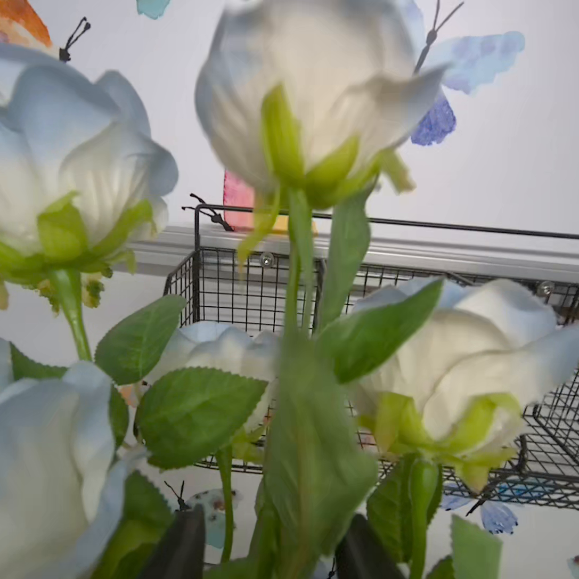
How far should the end effector advance along its axis to be level with the long green rose stem at (66,278)?
1) 0.8 in
2) 1.7 in
3) 3.8 in
2) 1.7 in
Compared with the jaws, is the long green rose stem at (66,278) on the left or the right?
1) left
2) right
1) left
